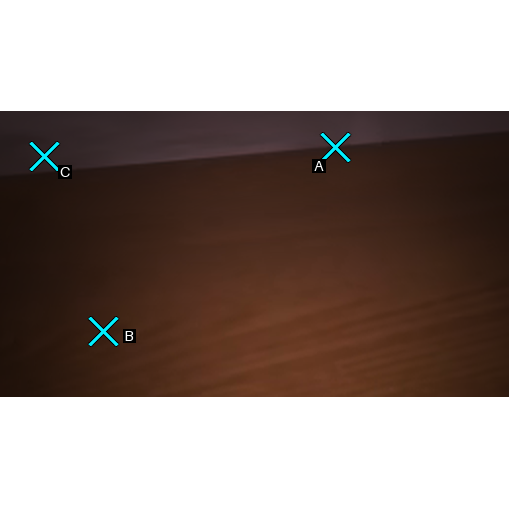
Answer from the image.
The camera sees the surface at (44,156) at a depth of 61.1 cm.
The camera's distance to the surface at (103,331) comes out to 40.4 cm.
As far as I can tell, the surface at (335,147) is 67.2 cm from the camera.
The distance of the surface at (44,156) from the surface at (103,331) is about 27.7 cm.
